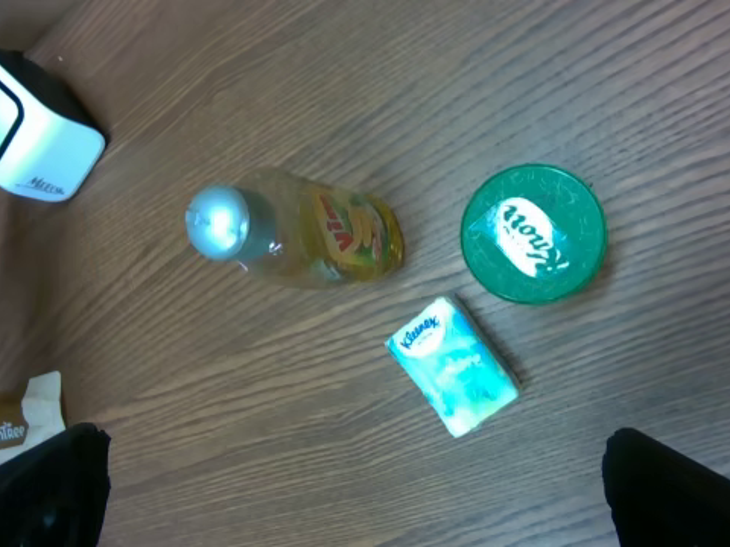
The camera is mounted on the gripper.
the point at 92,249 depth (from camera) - 466 millimeters
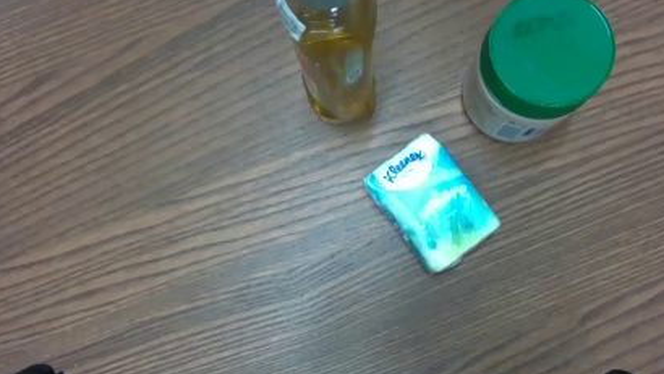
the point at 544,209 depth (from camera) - 341 millimeters
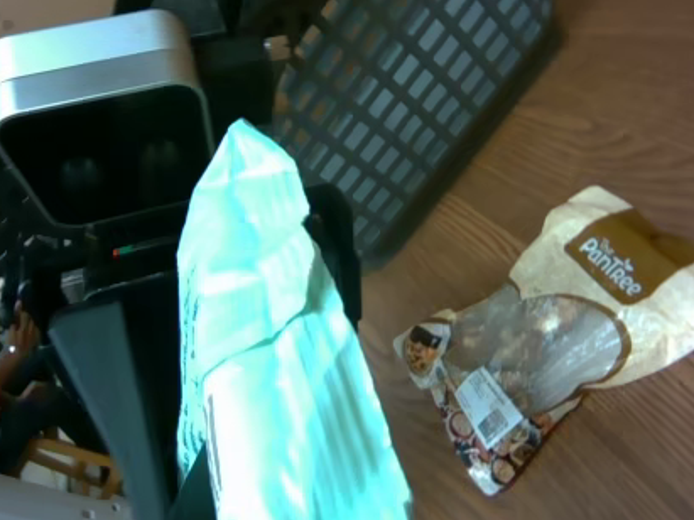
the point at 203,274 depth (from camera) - 79 millimeters
